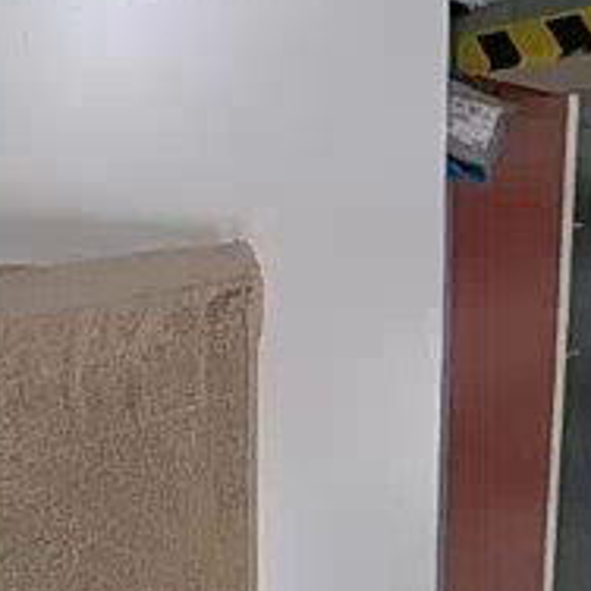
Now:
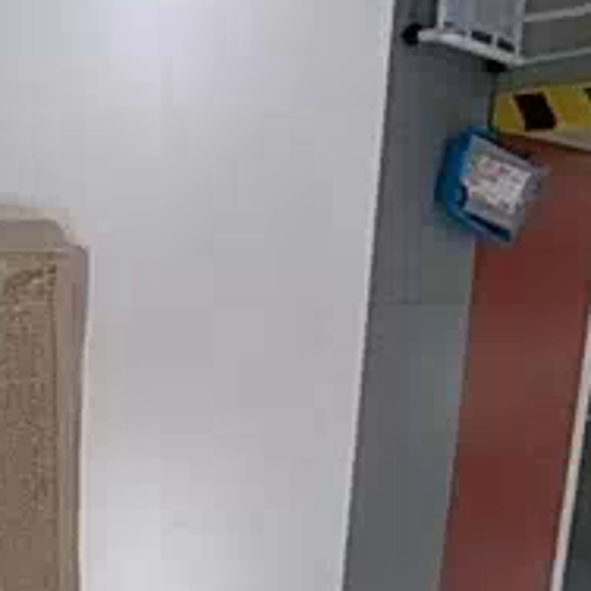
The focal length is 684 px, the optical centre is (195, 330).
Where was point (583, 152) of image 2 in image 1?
[543, 93]
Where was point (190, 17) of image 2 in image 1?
out of view
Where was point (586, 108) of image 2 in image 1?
[548, 40]
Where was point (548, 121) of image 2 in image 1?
[512, 58]
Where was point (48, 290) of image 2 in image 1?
moved
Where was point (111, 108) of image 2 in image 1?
out of view
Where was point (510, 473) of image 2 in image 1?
[500, 415]
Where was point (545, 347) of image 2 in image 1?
[522, 289]
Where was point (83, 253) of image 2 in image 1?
moved
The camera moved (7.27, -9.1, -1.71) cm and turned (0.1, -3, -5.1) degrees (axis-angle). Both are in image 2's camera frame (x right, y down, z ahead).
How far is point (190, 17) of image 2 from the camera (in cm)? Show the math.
In image 1: out of view, so can't triangulate
Estimated depth ≈ 31.5 cm
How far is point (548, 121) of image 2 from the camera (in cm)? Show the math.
In image 1: (512, 58)
Lens distortion: small
Corrected for the turn = (512, 58) rotated by (-0.1, 3, 5.1) degrees = (580, 84)
Shift in y = 84 − 121 = -37 px
Pixels from centre = 84 − 330 = -246 px
Depth = (focal length × move down − pixels from centre × move ahead) ÷ shift = (684 × (-9.1) − (-246) × (-1.71)) ÷ (-37) = (-6224.4 − 420.66) ÷ (-37) = -6645.06 ÷ (-37) = 179.6 cm
